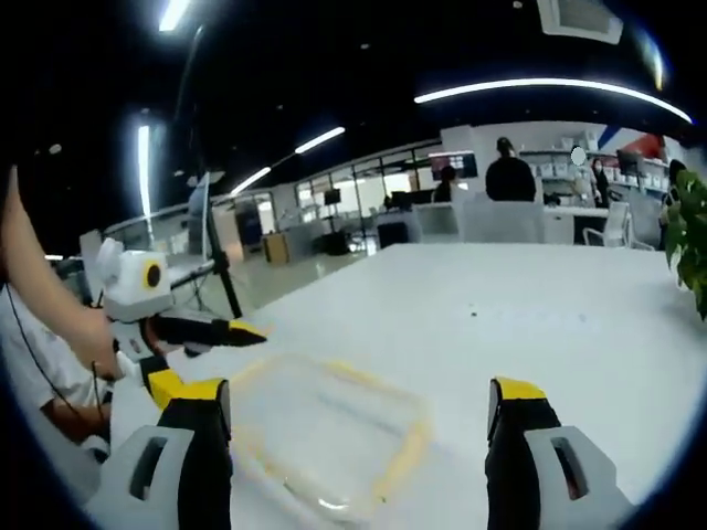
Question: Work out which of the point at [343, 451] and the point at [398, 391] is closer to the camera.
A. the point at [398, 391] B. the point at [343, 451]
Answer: B

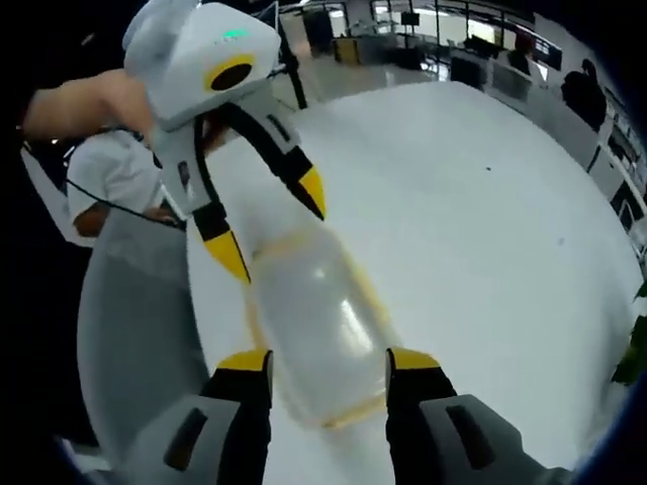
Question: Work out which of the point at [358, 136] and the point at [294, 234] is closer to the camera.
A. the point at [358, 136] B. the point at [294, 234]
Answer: B

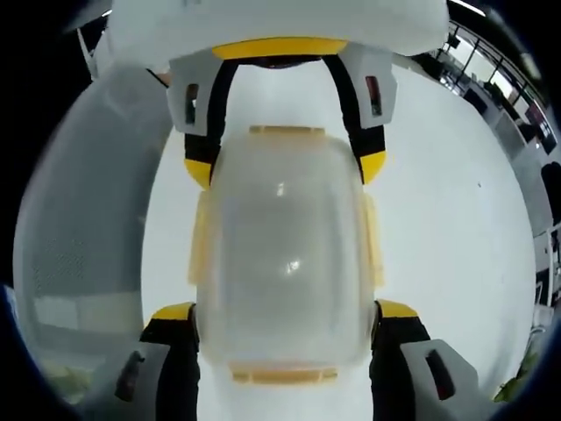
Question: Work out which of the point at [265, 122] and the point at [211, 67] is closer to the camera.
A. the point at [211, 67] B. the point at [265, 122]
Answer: A

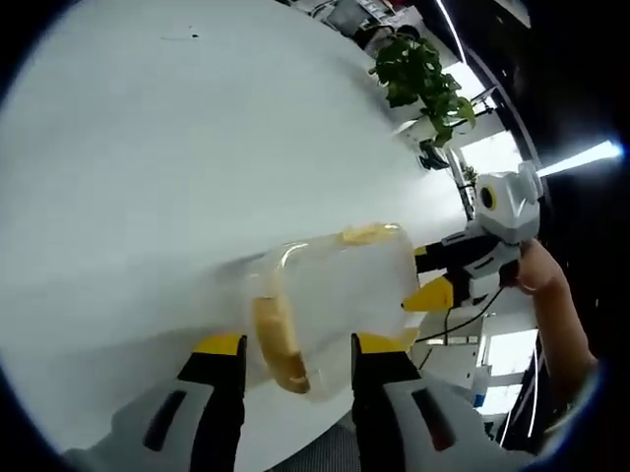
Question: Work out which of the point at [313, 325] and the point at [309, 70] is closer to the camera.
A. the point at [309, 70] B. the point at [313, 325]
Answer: B

